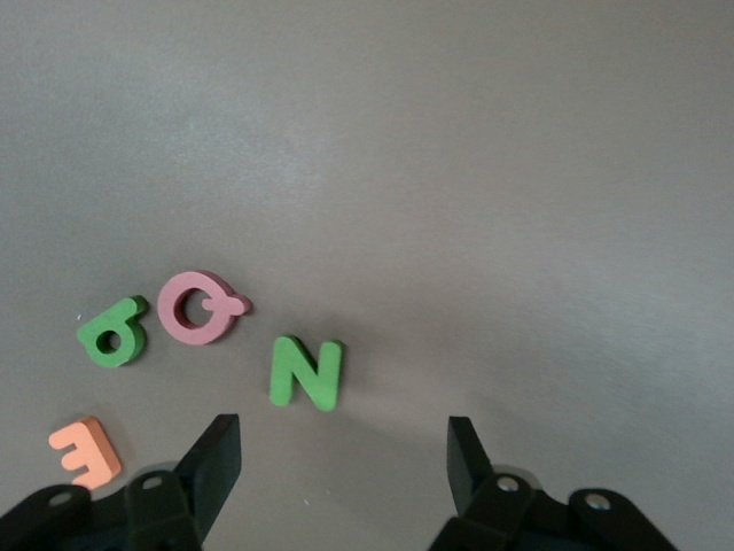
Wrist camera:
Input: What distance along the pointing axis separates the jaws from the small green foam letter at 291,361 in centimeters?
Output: 3.5
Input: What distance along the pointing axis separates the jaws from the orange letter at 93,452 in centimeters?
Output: 3.9
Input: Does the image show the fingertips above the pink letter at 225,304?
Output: no
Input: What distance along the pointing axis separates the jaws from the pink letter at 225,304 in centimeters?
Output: 3.6
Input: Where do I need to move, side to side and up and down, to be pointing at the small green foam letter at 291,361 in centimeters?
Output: left: 2.5 / up: 2.4
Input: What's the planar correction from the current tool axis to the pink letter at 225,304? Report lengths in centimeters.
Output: left: 5.4 / up: 4.9
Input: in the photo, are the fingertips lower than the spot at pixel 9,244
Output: yes
